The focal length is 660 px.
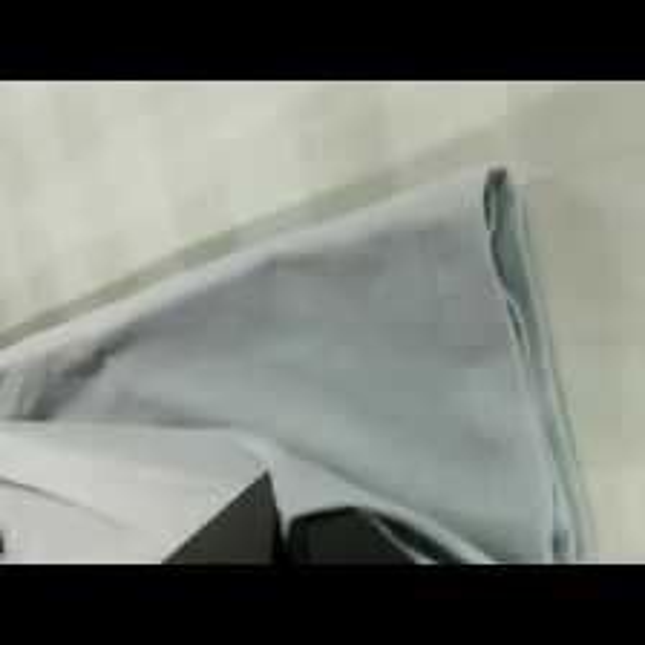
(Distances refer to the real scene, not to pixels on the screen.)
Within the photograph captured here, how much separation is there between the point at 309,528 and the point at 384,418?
93 mm

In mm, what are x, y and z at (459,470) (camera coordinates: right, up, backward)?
(61, -38, -224)

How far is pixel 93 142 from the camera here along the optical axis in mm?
328

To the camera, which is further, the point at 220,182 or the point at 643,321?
the point at 220,182

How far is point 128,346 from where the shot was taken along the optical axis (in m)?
0.335

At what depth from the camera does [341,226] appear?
0.765 ft

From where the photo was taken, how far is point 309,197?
0.796 feet

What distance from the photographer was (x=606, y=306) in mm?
181

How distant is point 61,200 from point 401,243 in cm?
21.8

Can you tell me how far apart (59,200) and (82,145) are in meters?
0.041

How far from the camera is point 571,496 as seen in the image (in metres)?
0.201

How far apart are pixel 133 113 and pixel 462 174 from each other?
0.168 m

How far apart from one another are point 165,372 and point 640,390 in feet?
0.681

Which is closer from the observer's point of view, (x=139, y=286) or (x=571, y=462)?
(x=571, y=462)

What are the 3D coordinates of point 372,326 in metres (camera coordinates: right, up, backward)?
(0.033, 0.011, -0.238)

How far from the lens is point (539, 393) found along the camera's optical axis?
0.660 ft

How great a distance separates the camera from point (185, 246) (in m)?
0.298

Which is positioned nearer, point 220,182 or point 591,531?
point 591,531

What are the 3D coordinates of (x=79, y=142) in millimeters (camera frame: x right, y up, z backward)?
(-102, 110, -336)

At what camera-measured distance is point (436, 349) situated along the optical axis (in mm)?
223

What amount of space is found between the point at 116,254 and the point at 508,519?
226 millimetres
